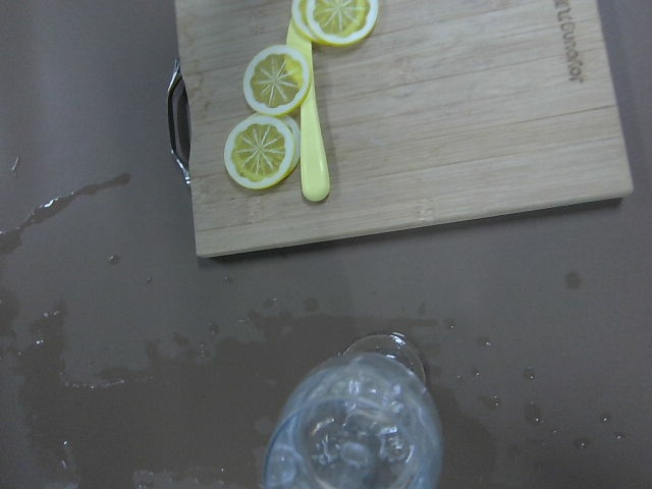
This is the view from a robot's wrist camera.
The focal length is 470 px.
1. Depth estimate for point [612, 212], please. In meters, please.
0.345 m.
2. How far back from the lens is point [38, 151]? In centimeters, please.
44.1 cm.
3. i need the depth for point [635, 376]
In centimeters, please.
33.2 cm.
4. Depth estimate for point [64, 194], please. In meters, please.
0.432 m.
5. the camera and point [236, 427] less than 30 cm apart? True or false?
False.
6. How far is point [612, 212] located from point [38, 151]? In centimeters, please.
49.4 cm.
